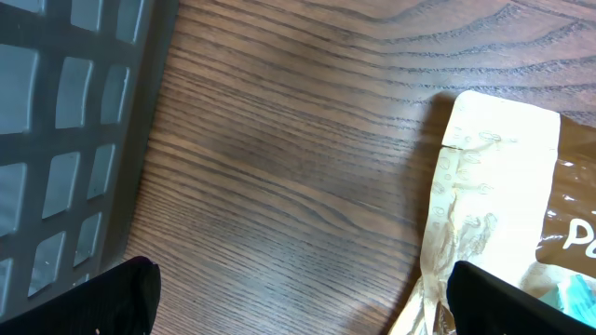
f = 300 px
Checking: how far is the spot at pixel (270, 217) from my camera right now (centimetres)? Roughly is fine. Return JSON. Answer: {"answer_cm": 18}
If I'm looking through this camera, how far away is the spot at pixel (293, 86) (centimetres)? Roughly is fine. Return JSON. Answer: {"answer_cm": 17}
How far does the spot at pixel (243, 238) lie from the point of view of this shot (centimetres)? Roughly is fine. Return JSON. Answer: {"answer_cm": 19}
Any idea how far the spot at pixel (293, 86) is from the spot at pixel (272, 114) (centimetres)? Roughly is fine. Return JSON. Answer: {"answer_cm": 2}
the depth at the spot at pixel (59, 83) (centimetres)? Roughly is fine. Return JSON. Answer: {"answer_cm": 10}
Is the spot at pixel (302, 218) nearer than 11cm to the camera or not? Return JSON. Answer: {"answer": false}
